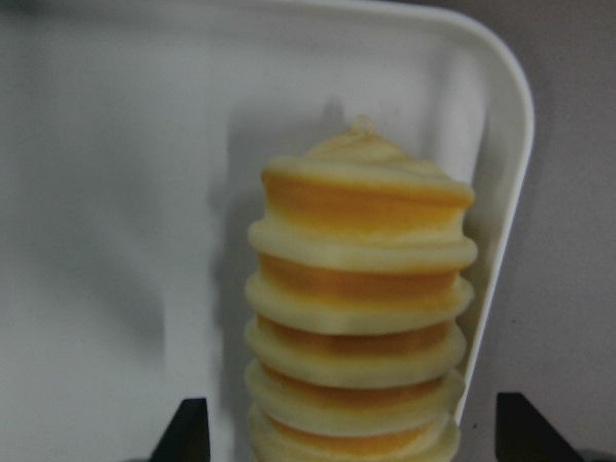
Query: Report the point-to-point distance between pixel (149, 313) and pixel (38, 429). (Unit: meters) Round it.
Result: 0.07
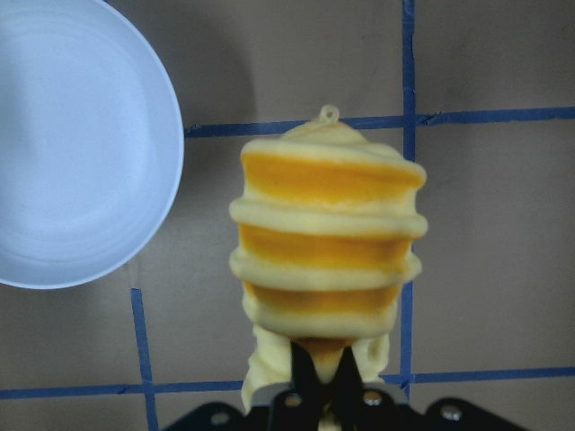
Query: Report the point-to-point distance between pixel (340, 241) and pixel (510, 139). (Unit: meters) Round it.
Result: 0.29
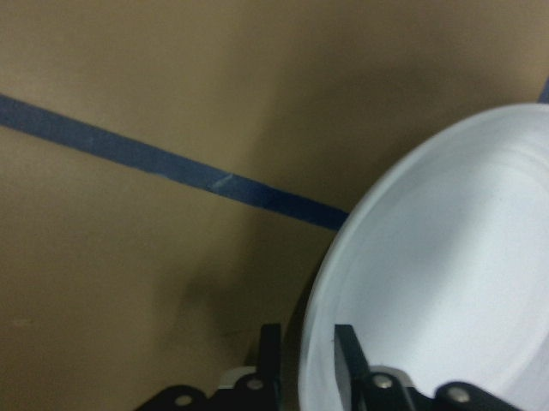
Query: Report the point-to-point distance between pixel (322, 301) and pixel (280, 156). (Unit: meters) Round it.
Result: 0.06
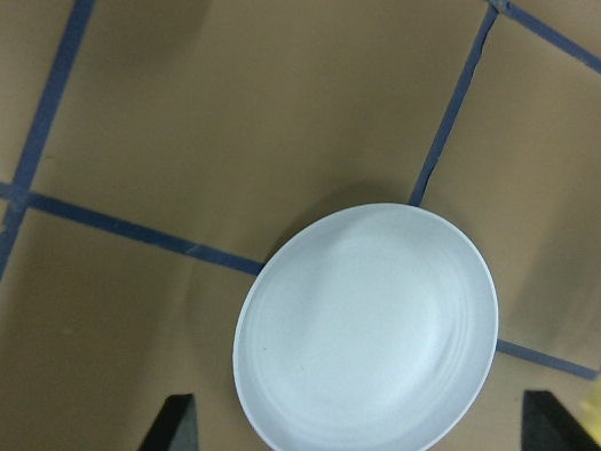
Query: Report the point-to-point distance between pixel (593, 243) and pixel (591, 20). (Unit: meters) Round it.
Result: 0.18
